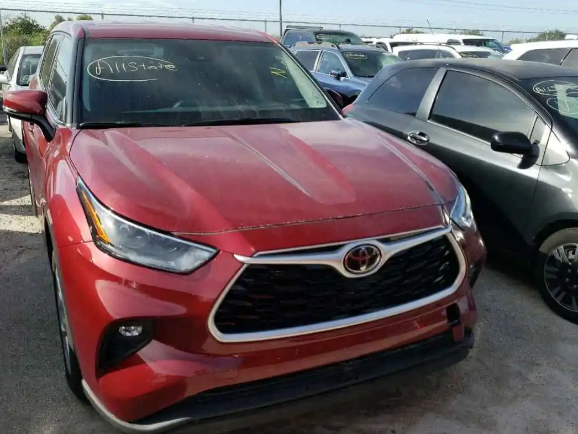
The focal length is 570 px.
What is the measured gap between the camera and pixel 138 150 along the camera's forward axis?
8.66 ft

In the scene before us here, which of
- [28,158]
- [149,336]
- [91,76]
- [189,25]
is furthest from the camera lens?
[28,158]

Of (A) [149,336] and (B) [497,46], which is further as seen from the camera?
(B) [497,46]

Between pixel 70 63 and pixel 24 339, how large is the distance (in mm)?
1655

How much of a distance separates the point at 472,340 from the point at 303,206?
3.46 feet

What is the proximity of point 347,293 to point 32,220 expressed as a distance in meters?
4.21

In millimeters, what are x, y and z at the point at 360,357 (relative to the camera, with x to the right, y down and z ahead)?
(288, 571, 2304)

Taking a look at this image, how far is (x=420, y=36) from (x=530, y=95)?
604 inches

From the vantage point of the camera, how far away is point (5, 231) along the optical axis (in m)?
5.15

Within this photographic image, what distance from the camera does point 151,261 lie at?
2071mm

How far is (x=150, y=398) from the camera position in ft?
6.73

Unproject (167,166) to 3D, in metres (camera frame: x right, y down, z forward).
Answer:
(-0.53, -0.22, 2.48)

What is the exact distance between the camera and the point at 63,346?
2.91m

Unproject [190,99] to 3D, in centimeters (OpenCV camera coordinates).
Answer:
(-57, -68, 331)

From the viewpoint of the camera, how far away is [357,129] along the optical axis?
3339 mm

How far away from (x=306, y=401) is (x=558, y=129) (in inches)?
111

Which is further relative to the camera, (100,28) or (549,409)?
(100,28)

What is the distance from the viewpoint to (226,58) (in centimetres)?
363

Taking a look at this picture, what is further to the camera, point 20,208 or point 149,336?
point 20,208

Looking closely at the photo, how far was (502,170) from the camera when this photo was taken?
4.15 m

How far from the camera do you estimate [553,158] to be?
3.89m

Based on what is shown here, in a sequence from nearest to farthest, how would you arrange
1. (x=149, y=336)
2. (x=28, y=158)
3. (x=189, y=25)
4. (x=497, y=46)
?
(x=149, y=336) → (x=189, y=25) → (x=28, y=158) → (x=497, y=46)

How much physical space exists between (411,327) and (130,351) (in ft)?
3.72
